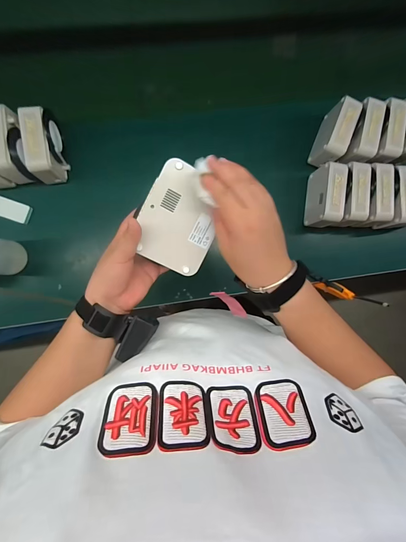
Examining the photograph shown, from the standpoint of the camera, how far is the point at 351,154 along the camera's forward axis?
23.59 inches

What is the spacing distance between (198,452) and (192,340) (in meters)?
0.132

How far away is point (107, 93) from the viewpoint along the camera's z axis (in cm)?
60.8

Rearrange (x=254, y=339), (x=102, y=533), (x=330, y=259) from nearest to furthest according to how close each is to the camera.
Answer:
(x=102, y=533), (x=254, y=339), (x=330, y=259)

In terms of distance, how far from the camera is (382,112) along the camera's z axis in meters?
0.582

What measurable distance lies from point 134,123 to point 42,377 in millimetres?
574

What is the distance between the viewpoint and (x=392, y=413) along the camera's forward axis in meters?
0.287

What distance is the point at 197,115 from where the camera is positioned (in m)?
0.675

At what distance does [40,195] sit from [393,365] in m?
1.851

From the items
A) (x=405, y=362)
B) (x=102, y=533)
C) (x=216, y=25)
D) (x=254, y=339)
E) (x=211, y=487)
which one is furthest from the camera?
(x=405, y=362)

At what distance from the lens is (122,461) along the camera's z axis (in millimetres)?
192

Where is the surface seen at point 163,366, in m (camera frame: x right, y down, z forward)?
(-0.037, 0.088, 0.257)

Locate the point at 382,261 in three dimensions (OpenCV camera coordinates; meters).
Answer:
(0.490, -0.026, 0.753)

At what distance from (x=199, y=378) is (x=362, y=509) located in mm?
140

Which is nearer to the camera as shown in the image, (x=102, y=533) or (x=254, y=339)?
(x=102, y=533)

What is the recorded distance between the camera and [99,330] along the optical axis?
34.4 centimetres

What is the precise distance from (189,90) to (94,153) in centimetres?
26.8

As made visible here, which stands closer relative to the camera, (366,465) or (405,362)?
(366,465)

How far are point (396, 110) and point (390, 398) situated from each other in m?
0.589

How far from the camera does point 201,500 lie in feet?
0.568

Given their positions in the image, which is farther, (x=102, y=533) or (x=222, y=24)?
(x=222, y=24)

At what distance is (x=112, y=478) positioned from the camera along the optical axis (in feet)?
0.599

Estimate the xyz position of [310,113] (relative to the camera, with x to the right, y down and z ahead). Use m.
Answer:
(0.243, -0.356, 0.625)
